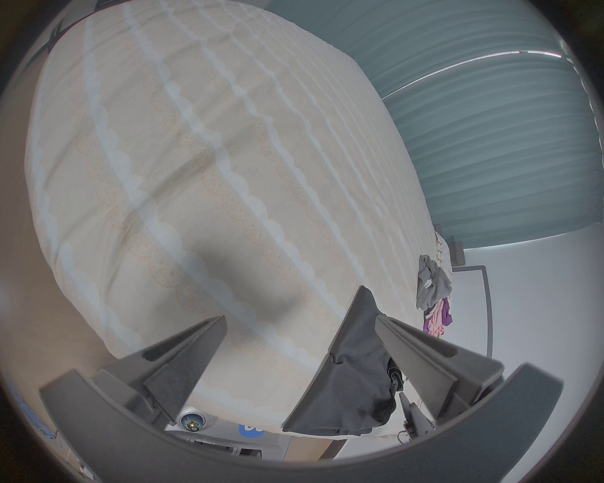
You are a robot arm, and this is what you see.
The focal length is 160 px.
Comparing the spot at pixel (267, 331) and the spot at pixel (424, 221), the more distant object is the spot at pixel (424, 221).
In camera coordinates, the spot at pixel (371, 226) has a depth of 30.0 cm.
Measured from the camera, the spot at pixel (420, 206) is 80.4 cm away.
